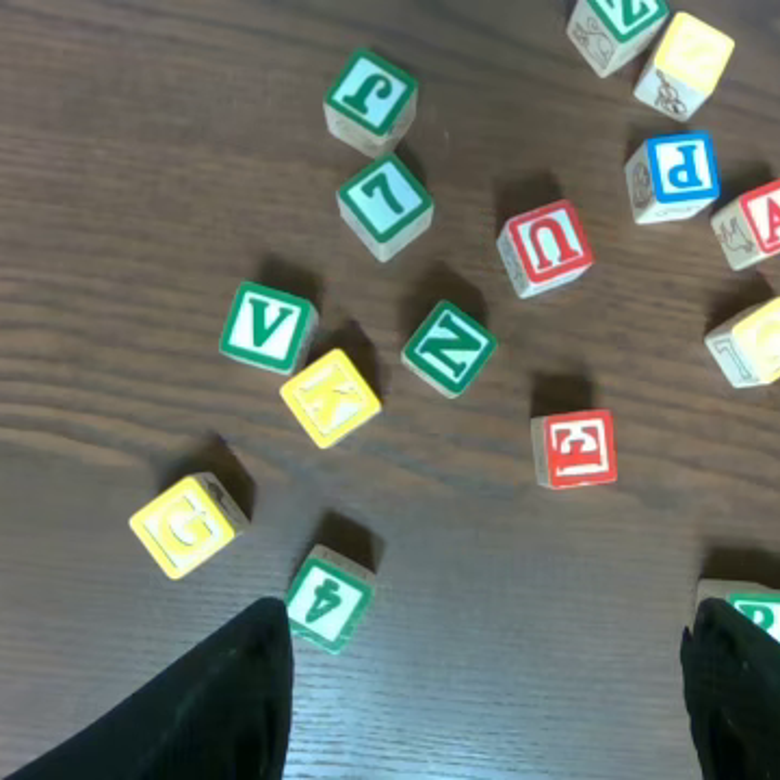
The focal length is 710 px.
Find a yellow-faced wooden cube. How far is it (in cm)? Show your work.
Position in the image: (191, 521)
Endpoints: (166, 493), (212, 554)
Size in pixels = √((212 - 166)² + (554 - 493)²) = 76 px
Physical size ≈ 3.0 cm
Distance from the camera = focal length × physical size / size in pixels = 710 × 3.0 / 76 = 28.0 cm
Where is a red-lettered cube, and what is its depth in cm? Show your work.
Position in the image: (544, 245)
Endpoints: (530, 213), (559, 285)
Size in pixels = √((559 - 530)² + (285 - 213)²) = 78 px
Physical size ≈ 3.3 cm
Distance from the camera = focal length × physical size / size in pixels = 710 × 3.3 / 78 = 30.0 cm
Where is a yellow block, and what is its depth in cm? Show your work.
Position in the image: (332, 399)
Endpoints: (308, 368), (352, 430)
Size in pixels = √((352 - 308)² + (430 - 368)²) = 76 px
Physical size ≈ 3.0 cm
Distance from the camera = focal length × physical size / size in pixels = 710 × 3.0 / 76 = 28.0 cm
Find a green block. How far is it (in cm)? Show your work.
Position in the image: (447, 354)
Endpoints: (426, 381), (473, 319)
Size in pixels = √((473 - 426)² + (381 - 319)²) = 78 px
Physical size ≈ 3.2 cm
Distance from the camera = focal length × physical size / size in pixels = 710 × 3.2 / 78 = 29.1 cm
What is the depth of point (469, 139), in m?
0.330
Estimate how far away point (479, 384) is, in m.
0.322
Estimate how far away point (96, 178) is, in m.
0.308
